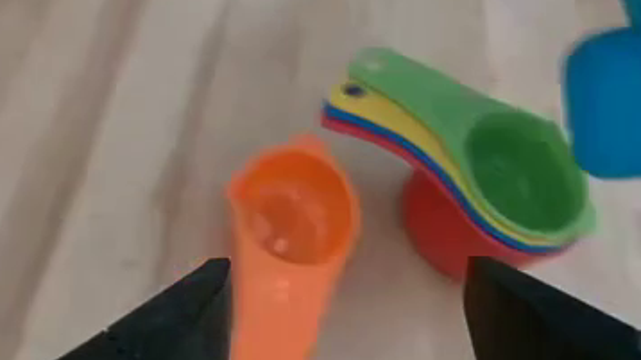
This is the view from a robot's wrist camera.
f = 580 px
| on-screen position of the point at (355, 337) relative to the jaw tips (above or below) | below |
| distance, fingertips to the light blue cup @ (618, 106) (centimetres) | 16.1 |
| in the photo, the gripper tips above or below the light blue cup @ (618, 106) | below |
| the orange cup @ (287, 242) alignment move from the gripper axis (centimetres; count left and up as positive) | 1.3, -7.2 |
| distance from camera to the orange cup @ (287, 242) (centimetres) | 28.4 |
